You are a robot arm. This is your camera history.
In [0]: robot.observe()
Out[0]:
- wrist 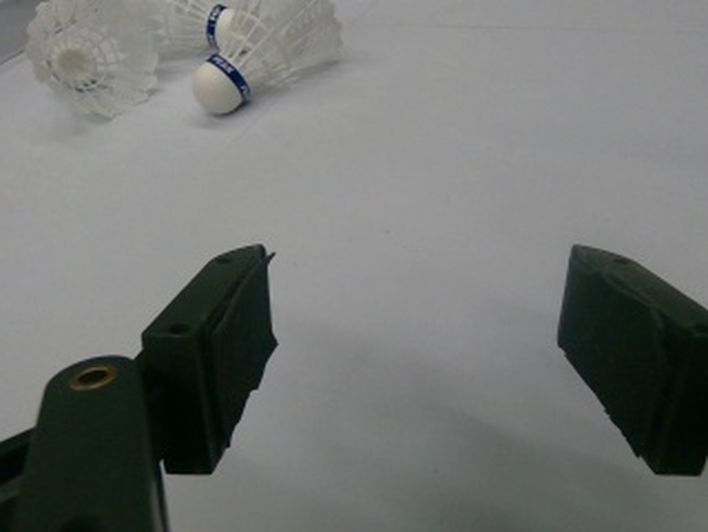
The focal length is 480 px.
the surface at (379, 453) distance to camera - 12.1cm
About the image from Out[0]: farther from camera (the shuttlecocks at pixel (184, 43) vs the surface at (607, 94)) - the shuttlecocks at pixel (184, 43)
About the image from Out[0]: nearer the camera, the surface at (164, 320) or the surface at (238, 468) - the surface at (164, 320)
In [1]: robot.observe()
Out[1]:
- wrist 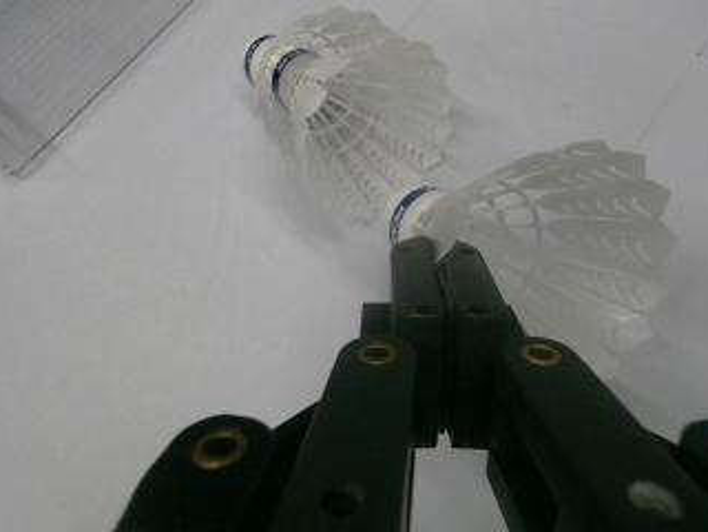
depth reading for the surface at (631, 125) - 17.1cm
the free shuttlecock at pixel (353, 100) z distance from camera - 19.9cm
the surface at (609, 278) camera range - 12.8cm
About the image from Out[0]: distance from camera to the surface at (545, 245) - 15.7cm
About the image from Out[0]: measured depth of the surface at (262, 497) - 11.9cm
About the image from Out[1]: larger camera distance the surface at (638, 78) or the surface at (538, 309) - the surface at (638, 78)
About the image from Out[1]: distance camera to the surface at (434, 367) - 8.1cm
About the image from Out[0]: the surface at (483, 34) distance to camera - 26.9cm
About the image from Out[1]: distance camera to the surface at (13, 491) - 19.1cm
